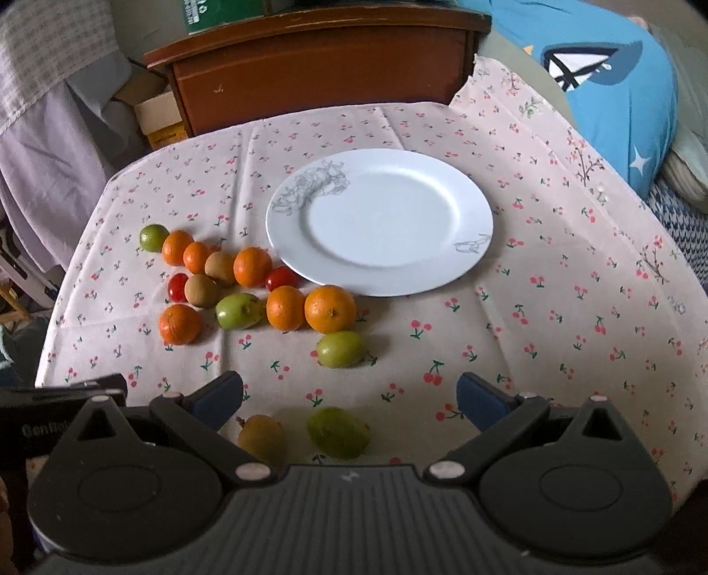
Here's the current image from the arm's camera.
dist the point at (298, 206) to the point at (492, 463), in millimetres? -> About 275 mm
Of the point at (298, 206) and the point at (492, 463), which has the smaller depth? -> The point at (492, 463)
Estimate the camera's range to the point at (420, 323). Measure in millimetres. -> About 227 mm
Tell me the distance from the viewpoint to the point at (476, 433). Measure in millimetres. -> About 175 mm
